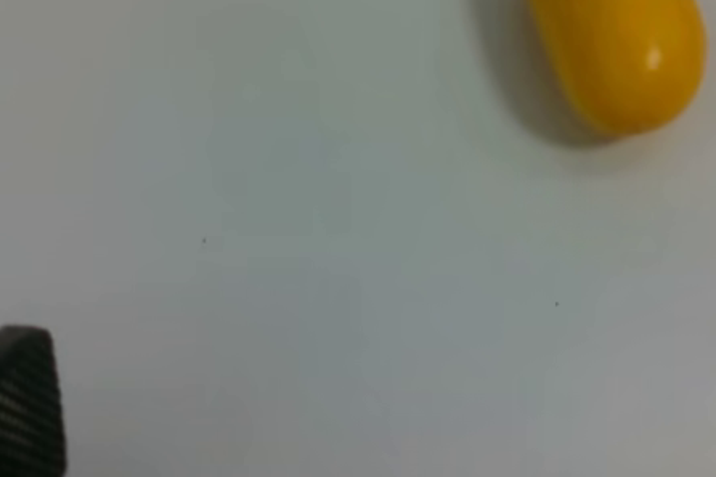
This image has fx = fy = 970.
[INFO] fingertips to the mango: 10.2 in
